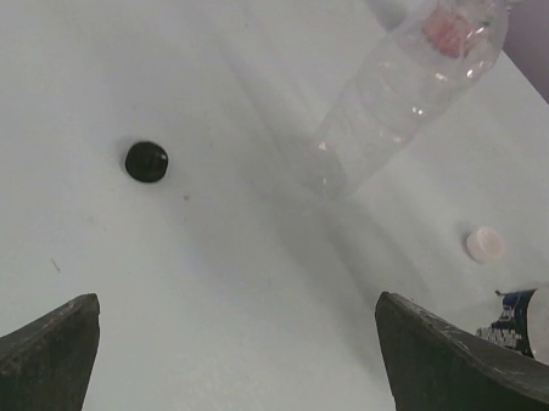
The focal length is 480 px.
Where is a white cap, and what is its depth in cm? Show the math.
Location: (486, 245)
Edge pixels: (477, 229), (492, 259)
Size in pixels = √((492 - 477)² + (259 - 229)²) = 34 px
Actual size ≈ 3.1 cm
Distance = focal length × actual size / size in pixels = 480 × 3.1 / 34 = 43.8 cm
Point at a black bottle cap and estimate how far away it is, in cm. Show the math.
Location: (145, 159)
Edge pixels: (125, 162), (167, 162)
Size in pixels = 167 - 125 = 42 px
Actual size ≈ 2.9 cm
Distance = focal length × actual size / size in pixels = 480 × 2.9 / 42 = 33.1 cm
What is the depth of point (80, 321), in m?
0.135
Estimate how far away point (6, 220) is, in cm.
29.6
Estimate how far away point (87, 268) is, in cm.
30.2
